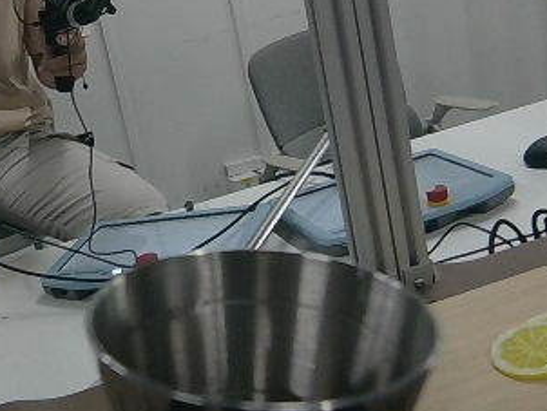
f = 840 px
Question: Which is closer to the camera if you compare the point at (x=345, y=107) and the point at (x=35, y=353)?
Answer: the point at (x=345, y=107)

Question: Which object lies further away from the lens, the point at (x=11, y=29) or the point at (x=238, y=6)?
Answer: The point at (x=238, y=6) is further away.

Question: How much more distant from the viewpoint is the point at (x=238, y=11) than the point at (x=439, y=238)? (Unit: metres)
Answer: By about 1.57m.

